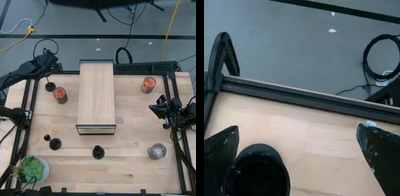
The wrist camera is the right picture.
- Estimate how far from the lens the surface at <287, 131> is.
A) 1.7 ft
B) 0.8 ft
- B
- distance from the black frame rail at <323, 101> to the surface at <317, 53>?
A) 15.9 ft
B) 3.6 ft
C) 7.6 ft
- B
- How far from the camera would you say the surface at <283, 76> is?
A) 2.3 ft
B) 4.0 ft
- B
- When you look at this picture and think about how far things are from the camera, which would you say is nearer, the black frame rail at <323, 101> or the surface at <317, 53>?
A) the surface at <317, 53>
B) the black frame rail at <323, 101>
- B
- So how far away from us is the surface at <380, 84> in this picture?
A) 8.6 ft
B) 4.3 ft
- B
- Camera distance of the surface at <227, 11>?
A) 4.4 ft
B) 0.6 ft
C) 2.2 ft
D) 1.1 ft
- A
- Estimate how far from the lens the surface at <275, 78> is.
A) 6.4 ft
B) 4.0 ft
- B
